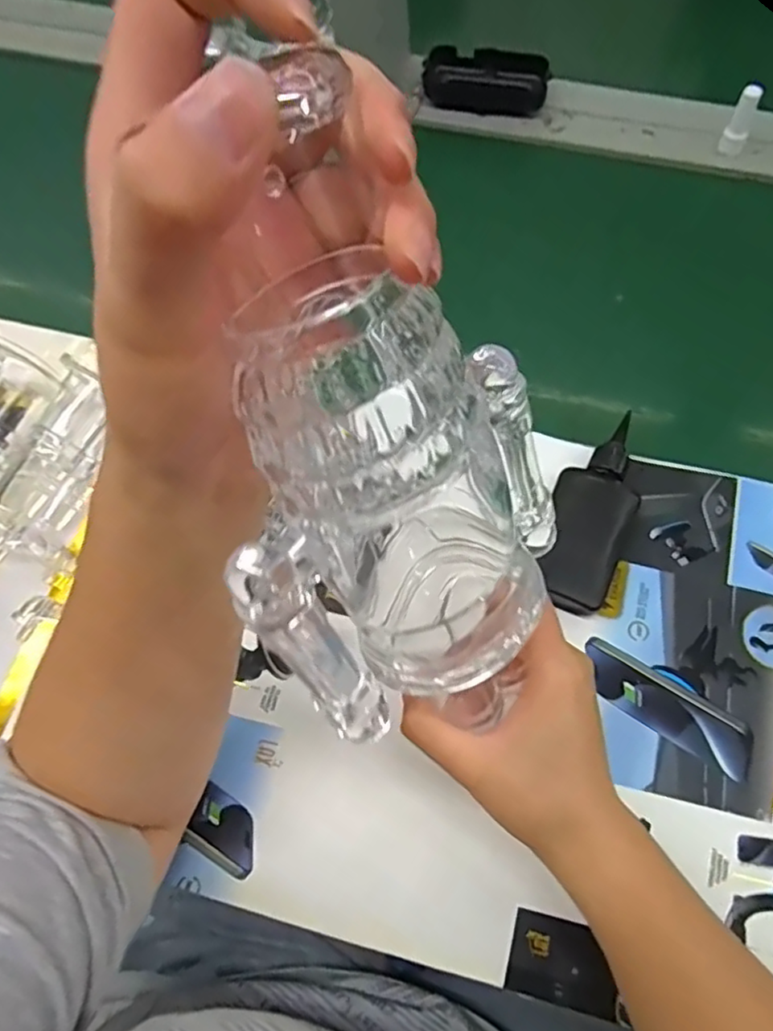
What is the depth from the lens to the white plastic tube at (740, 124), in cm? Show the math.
Opposite edges: (760, 84), (726, 156)
Physical size parallel to the image plane: about 6.8 cm
Size in the image = sqrt((760 - 726)^2 + (156 - 84)^2) = 80 px
Focal length: about 630 px
Depth = focal length * physical size / size in the image = 630 * 6.8 / 80 = 53.5 cm
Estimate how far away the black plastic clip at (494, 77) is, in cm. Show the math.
Opposite edges: (421, 77), (547, 85)
Physical size parallel to the image plane: about 11.4 cm
Size in the image = sqrt((547 - 421)^2 + (85 - 77)^2) = 126 px
Depth = focal length * physical size / size in the image = 630 * 11.4 / 126 = 57.0 cm
